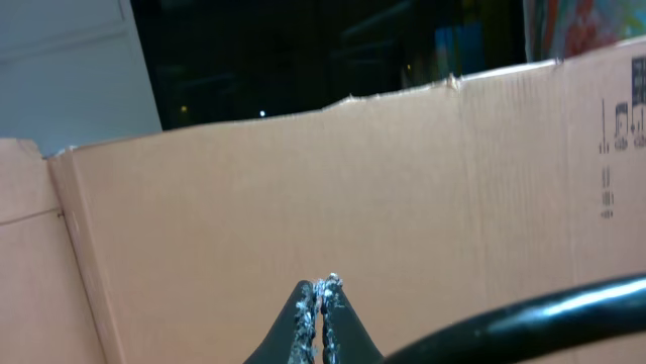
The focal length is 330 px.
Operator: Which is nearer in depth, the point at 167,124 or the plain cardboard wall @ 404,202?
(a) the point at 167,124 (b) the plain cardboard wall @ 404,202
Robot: b
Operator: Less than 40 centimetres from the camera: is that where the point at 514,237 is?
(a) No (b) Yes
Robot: a
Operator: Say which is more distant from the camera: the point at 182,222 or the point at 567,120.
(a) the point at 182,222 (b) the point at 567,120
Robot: a
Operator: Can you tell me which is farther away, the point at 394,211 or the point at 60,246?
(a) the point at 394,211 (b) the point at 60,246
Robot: b
